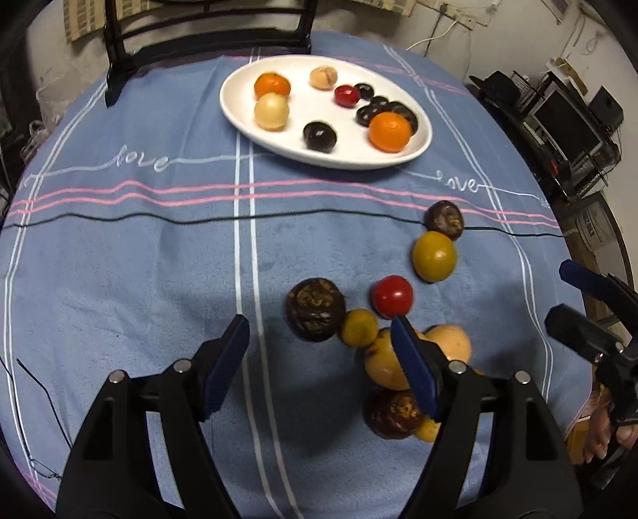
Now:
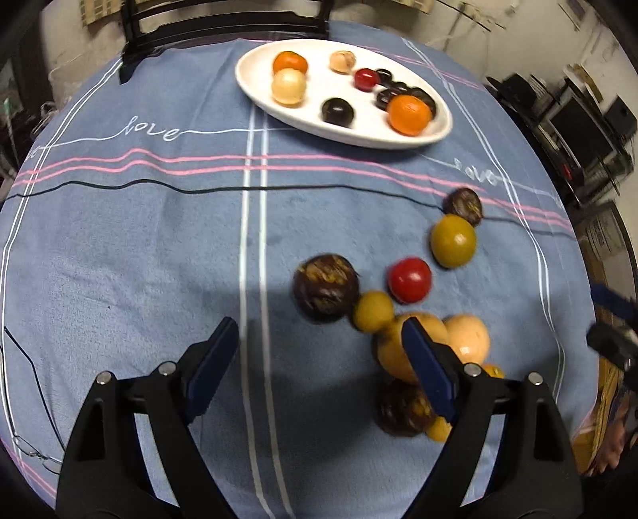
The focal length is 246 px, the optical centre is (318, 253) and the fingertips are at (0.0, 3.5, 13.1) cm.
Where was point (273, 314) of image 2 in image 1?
[269, 335]
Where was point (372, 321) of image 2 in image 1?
[359, 337]
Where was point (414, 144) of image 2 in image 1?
[395, 163]
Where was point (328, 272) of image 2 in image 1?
[316, 297]
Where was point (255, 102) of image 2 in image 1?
[240, 129]
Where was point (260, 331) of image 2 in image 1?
[258, 350]
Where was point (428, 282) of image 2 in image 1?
[410, 298]
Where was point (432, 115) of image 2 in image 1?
[413, 130]
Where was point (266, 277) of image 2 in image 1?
[261, 302]
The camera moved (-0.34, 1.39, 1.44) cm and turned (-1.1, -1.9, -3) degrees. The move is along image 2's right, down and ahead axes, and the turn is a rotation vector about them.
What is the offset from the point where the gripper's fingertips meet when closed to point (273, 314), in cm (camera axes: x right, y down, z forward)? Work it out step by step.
In image 1: (269, 335)
Lens distortion: too large to triangulate
Estimated depth ≈ 14.5 cm
Right of the camera = (x − centre x) × depth / focal length = (273 − 318) × 14.5 / 246 = -2.7 cm
Down from the camera = (y − centre y) × depth / focal length = (314 − 253) × 14.5 / 246 = 3.6 cm
Offset = (right, down, depth) − fingertips = (-2.7, 3.6, 14.5) − (0.0, 3.5, 13.1) = (-2.7, 0.1, 1.4) cm
If I closed now, would that point be between the fingertips? maybe
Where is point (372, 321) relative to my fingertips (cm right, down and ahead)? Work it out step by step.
In image 1: (359, 337)
Lens distortion: too large to triangulate
Estimated depth ≈ 13.8 cm
Right of the camera ≈ 3.1 cm
Down from the camera ≈ 4.0 cm
Offset = (right, down, depth) − fingertips = (3.1, 4.0, 13.8) − (0.0, 3.5, 13.1) = (3.1, 0.5, 0.7) cm
If I closed now, would that point be between the fingertips? maybe
